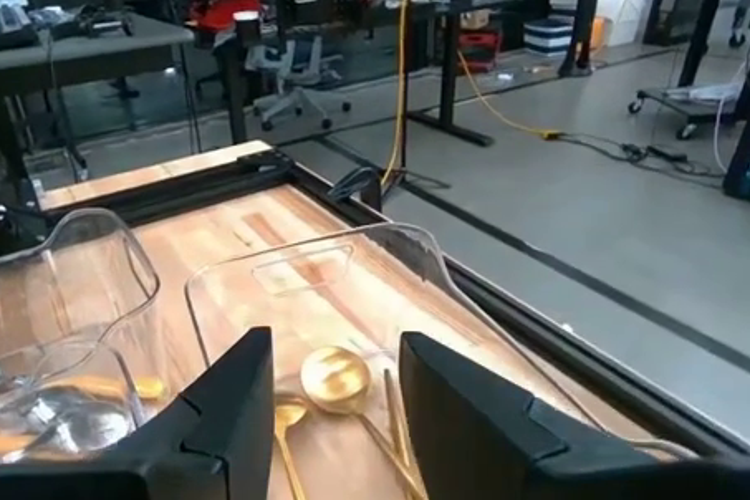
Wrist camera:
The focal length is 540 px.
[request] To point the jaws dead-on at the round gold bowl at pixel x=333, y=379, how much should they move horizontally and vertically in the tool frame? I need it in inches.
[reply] right: 0.5 inches; down: 6.1 inches
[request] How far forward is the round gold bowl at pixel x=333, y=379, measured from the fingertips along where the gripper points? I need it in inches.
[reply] 8.7 inches
